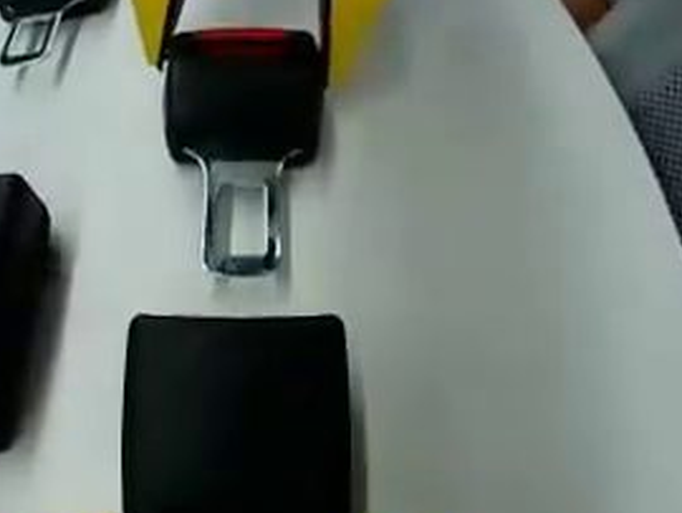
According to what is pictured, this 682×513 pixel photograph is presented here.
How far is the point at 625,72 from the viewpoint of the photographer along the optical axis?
0.239 meters

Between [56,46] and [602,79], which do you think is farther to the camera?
[602,79]

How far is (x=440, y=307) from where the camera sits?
0.162 m

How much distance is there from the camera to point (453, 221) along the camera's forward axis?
0.583 ft

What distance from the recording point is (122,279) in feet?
0.486

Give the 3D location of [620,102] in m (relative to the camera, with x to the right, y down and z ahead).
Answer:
(0.139, -0.073, 0.229)

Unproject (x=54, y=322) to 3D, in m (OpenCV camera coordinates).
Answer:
(-0.082, 0.019, 0.138)

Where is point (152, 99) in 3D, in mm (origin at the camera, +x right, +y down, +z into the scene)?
(-67, -58, 181)

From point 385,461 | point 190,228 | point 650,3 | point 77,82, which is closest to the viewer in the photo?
point 385,461

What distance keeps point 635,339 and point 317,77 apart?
14.2cm

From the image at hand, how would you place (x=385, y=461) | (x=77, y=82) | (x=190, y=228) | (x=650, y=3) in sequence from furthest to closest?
(x=650, y=3)
(x=77, y=82)
(x=190, y=228)
(x=385, y=461)

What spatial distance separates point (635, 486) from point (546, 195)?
107 mm

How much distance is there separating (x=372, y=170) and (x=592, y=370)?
10.0 centimetres

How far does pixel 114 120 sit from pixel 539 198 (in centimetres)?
15.7

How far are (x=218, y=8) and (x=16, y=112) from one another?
0.097 m

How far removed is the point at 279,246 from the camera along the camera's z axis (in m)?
0.156

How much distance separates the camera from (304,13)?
0.217 m

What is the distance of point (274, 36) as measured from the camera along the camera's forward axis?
0.167 m

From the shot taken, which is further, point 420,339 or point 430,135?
point 430,135

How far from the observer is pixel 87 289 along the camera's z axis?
0.144 metres

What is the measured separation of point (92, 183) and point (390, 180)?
10.0 cm

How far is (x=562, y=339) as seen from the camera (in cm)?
16.5
